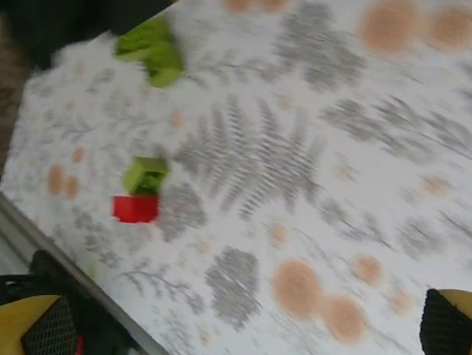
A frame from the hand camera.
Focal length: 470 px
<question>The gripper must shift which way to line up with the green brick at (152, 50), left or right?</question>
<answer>left</answer>
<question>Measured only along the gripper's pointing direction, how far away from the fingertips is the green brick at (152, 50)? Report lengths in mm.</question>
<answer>365 mm</answer>
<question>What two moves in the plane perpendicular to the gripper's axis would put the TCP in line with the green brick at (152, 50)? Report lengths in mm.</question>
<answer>82 mm to the left, 42 mm down</answer>
